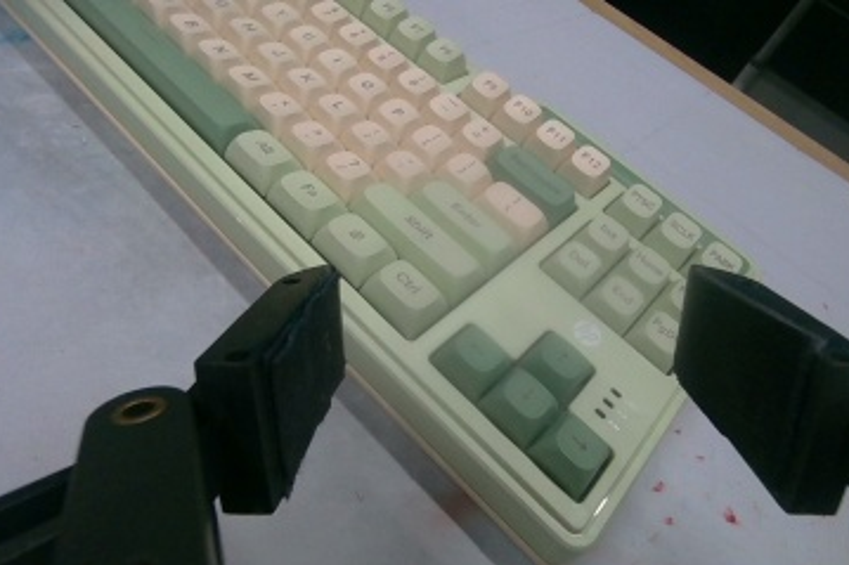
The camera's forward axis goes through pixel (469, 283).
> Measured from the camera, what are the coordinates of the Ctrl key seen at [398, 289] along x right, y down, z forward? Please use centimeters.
(-2.1, 0.2, 15.5)
